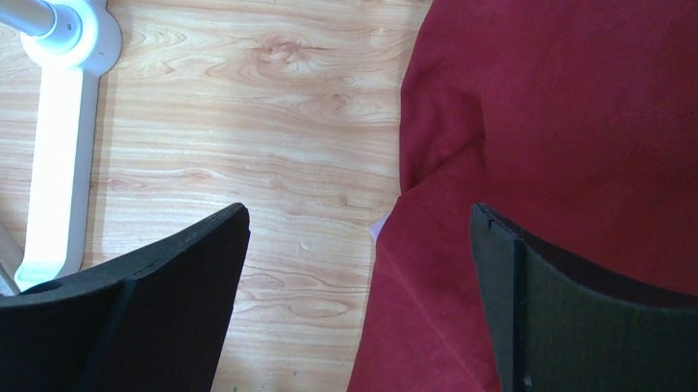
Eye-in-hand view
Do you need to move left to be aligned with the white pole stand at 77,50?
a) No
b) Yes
b) Yes

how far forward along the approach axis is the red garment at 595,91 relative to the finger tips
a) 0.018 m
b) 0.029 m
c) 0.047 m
c) 0.047 m

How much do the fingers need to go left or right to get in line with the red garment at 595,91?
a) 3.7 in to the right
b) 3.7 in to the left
a) 3.7 in to the right

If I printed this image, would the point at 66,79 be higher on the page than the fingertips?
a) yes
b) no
a) yes

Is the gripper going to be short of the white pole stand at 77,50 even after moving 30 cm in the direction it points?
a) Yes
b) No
b) No

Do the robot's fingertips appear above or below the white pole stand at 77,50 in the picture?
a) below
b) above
a) below

